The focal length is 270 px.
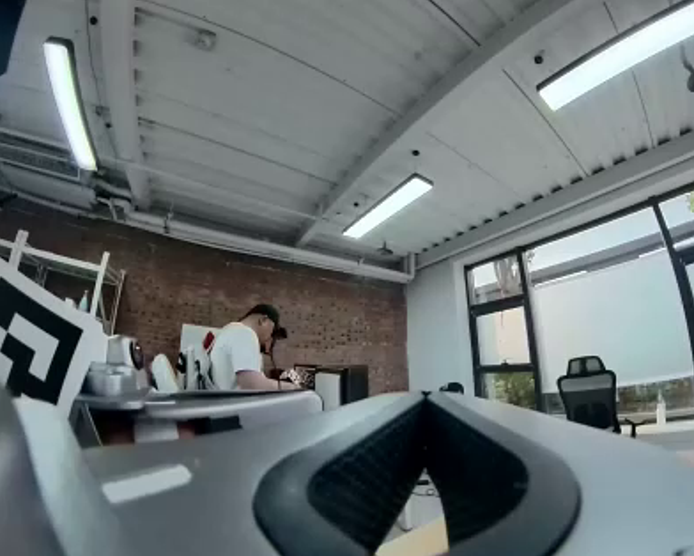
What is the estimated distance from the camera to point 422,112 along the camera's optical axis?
4.612 ft

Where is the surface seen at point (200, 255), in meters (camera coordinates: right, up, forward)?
(-1.744, 0.243, 3.180)

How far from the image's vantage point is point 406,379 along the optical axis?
12.954 feet

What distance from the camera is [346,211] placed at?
2968 millimetres

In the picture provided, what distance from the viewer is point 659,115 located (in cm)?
89.5

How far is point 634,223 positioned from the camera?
1.590 m

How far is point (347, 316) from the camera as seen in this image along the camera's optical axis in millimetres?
3817

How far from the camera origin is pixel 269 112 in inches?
68.33

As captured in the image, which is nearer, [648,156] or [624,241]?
[648,156]

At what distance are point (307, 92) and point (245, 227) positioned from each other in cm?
230.9

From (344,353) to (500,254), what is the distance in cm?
250.7

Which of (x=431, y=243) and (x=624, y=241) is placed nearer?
(x=624, y=241)

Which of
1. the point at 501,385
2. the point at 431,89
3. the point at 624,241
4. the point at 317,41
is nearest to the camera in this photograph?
the point at 317,41

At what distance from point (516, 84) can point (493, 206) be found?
5.141 ft

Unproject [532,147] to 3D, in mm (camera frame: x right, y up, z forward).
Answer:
(1445, 1085, 1662)

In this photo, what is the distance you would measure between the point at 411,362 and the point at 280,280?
2263mm

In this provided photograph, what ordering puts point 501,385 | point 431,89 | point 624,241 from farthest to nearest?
point 501,385 > point 624,241 > point 431,89

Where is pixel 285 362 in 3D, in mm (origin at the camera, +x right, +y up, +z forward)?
(-768, -1017, 3314)

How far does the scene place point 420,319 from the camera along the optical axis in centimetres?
394.9

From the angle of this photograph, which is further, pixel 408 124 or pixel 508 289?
pixel 508 289

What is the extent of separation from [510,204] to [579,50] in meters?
1.830

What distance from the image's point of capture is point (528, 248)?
2721 millimetres

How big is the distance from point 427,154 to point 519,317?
2217 mm
